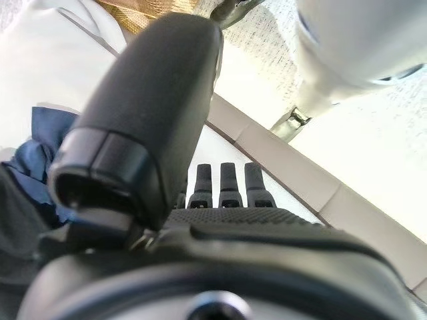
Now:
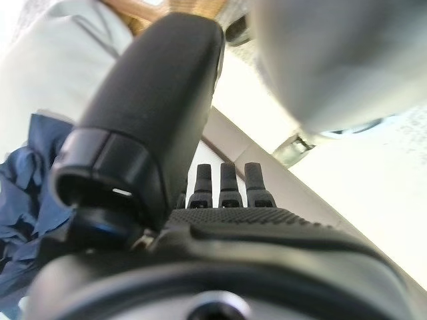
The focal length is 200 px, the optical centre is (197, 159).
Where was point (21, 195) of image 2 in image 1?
[35, 185]
